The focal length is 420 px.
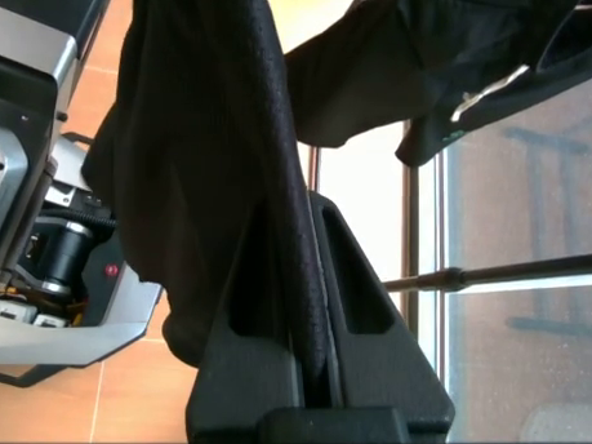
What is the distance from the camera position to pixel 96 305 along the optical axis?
940mm

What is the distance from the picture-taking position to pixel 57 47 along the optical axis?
15.73 inches

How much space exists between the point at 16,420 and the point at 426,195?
4.689 feet

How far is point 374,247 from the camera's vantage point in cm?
145.9

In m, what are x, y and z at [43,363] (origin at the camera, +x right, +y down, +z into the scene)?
(-0.570, 0.319, 0.889)

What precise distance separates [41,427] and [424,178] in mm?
1416

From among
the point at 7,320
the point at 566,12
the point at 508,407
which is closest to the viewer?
the point at 566,12

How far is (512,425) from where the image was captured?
3.702 ft

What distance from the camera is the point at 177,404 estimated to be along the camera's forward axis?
3.907 feet

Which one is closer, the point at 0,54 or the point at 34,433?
the point at 0,54

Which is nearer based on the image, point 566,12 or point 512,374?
point 566,12

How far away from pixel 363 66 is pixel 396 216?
1084 mm

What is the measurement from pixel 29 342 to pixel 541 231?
1283mm

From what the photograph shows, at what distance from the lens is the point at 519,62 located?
1.391ft

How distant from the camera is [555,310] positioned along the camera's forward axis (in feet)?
3.474

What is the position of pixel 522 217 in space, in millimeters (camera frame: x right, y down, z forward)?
(627, -13, 1206)

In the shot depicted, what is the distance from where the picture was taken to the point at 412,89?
50.2cm

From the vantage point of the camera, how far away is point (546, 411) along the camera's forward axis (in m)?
1.033

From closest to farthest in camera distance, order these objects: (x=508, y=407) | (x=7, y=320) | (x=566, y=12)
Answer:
(x=566, y=12) → (x=7, y=320) → (x=508, y=407)

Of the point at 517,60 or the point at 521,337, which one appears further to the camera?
the point at 521,337

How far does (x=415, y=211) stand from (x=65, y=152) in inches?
43.44

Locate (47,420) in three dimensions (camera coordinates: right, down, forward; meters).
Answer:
(-0.687, 0.548, 1.087)

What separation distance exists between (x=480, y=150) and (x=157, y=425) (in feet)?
4.368
